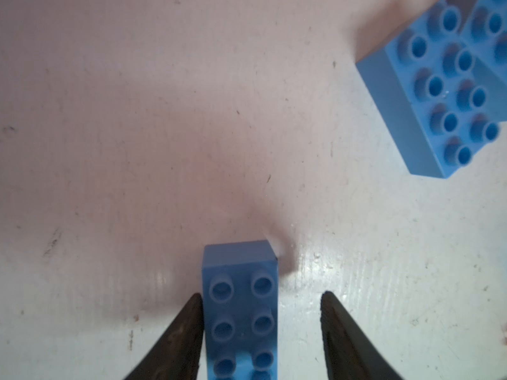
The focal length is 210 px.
- How far should the hand move laterally to line up with the blue lego at column 239, row 265? No need to be exact.
- Best guess: 8 mm to the left.
- Work out how far the blue lego at column 239, row 265 is from the camera's viewpoint. No need to be exact.
- It's 84 mm away.
- Looking at the wrist feed, should the fingers be moved up or down to point at the blue lego at column 239, row 265?
- Shift up, then it points at the blue lego at column 239, row 265.
